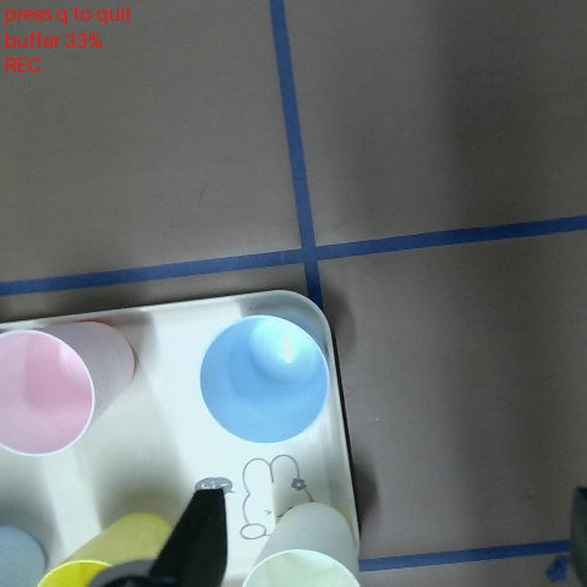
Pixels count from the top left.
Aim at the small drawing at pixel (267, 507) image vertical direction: down
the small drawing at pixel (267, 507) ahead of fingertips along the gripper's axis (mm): 252
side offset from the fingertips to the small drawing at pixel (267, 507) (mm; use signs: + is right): -84
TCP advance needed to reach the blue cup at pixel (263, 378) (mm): 243
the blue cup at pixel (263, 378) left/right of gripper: left
